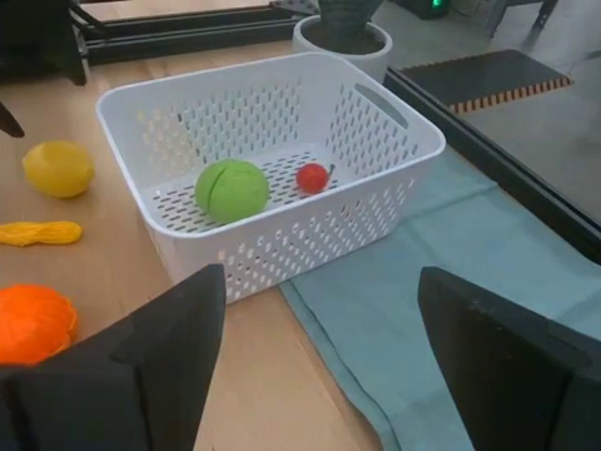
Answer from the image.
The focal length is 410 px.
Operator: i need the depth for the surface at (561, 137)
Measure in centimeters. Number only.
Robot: 214.2
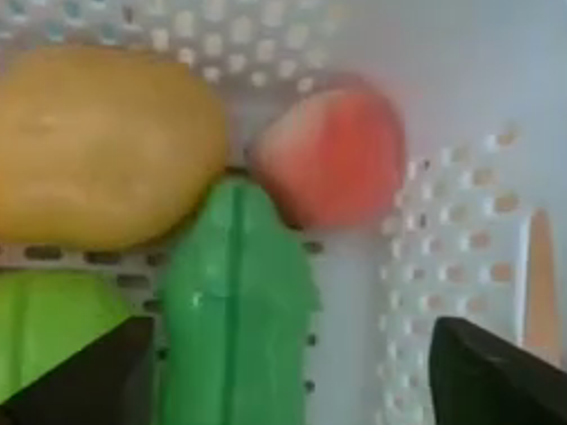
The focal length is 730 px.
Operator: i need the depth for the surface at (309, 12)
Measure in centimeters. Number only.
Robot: 13.4
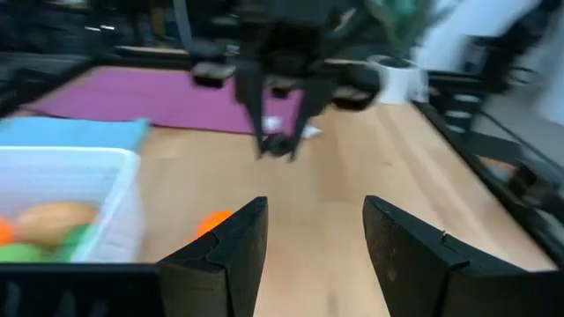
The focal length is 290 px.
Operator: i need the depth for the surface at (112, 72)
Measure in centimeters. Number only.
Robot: 62.9
